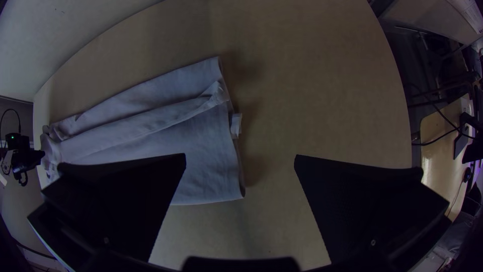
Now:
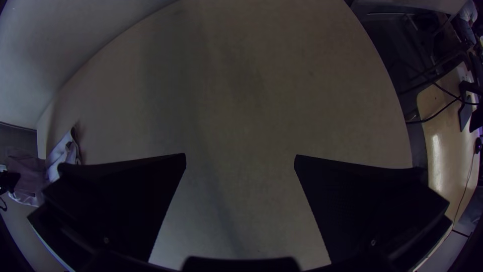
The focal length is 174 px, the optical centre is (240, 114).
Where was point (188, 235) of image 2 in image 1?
[203, 234]
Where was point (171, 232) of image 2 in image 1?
[184, 230]
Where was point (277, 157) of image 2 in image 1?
hidden
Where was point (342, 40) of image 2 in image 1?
[374, 63]
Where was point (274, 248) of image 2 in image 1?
[285, 249]
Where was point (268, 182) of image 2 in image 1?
[291, 190]
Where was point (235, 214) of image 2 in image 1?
[254, 218]
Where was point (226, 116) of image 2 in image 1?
[259, 122]
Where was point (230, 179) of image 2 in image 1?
[256, 184]
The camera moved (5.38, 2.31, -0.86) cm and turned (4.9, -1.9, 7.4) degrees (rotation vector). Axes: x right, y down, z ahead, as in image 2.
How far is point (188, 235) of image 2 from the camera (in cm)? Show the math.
Match in image 1: (203, 234)
Lens distortion: too large to triangulate
Depth by eye ≈ 20.9 cm
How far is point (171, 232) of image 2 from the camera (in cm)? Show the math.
Match in image 1: (184, 230)
Lens distortion: too large to triangulate
Depth by eye ≈ 21.3 cm
